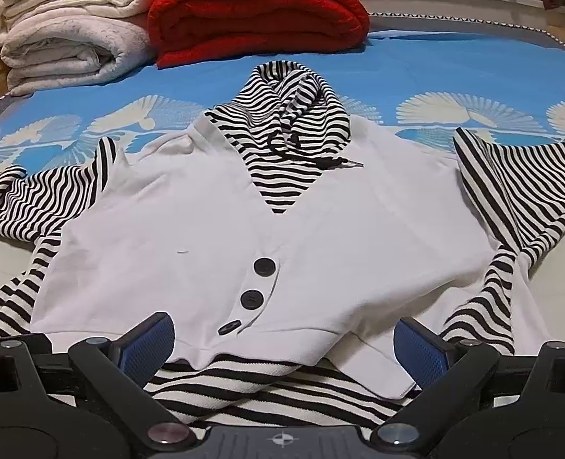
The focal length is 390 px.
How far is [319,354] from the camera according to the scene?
25.4 centimetres

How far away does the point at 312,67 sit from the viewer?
0.838 meters

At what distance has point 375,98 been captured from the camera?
0.673 meters

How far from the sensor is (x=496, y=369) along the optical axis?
0.076 meters

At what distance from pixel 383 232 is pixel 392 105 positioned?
35.0 centimetres

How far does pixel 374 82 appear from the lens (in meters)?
0.737

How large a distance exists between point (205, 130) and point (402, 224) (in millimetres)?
315

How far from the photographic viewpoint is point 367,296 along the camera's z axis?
0.895 feet

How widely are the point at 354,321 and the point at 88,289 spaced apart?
0.255 metres

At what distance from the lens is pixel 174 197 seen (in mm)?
462

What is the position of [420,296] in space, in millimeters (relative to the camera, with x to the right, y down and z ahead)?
(108, 53, 291)

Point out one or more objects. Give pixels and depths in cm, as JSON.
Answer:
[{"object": "folded red blanket", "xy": [257, 9], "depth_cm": 83.9}, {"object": "hood", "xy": [294, 113], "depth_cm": 58.2}]

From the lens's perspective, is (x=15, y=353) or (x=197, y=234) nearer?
(x=15, y=353)

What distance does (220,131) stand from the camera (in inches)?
21.27

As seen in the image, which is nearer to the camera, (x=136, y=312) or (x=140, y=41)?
(x=136, y=312)

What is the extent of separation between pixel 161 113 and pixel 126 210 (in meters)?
0.329

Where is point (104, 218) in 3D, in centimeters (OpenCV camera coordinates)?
(-21.6, -1.3, 43.8)

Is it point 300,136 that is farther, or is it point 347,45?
point 347,45
